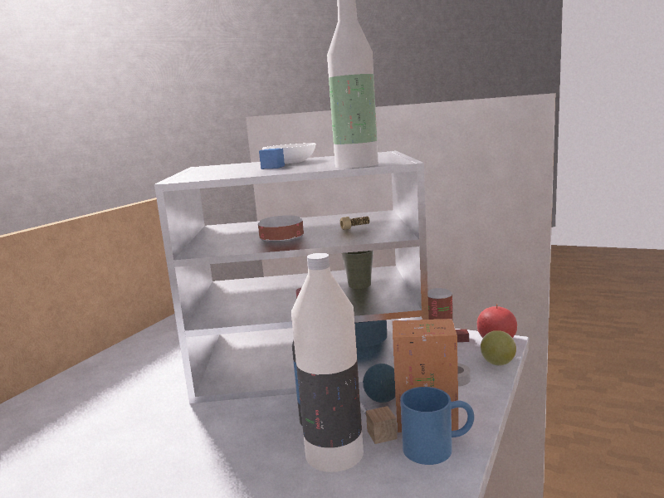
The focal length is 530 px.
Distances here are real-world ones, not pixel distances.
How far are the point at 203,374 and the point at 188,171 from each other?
40.7 centimetres

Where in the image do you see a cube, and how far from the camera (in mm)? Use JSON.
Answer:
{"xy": [271, 158], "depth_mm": 984}

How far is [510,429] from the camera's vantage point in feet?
5.229

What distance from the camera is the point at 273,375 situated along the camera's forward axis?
103.6 cm

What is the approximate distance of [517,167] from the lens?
139.2cm

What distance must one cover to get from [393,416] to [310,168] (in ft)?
1.432

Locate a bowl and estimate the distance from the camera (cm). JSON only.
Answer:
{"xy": [295, 153], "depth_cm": 103.4}

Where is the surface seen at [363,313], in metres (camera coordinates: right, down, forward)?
(0.056, 0.116, 0.963)

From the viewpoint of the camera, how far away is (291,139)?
5.482 feet

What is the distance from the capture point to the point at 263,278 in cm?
121.4

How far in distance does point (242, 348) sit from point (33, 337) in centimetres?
42.3

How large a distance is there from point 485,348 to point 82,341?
2.852ft

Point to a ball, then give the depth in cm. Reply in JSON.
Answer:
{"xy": [498, 348], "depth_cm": 100.0}

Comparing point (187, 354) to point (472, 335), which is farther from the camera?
point (472, 335)

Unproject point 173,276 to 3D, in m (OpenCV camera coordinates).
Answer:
(-0.274, 0.048, 0.919)

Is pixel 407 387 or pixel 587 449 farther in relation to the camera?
pixel 587 449

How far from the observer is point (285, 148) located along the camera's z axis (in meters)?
1.026

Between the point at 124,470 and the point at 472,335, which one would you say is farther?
the point at 472,335

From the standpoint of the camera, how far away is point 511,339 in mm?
1013

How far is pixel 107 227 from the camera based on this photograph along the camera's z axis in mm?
1238
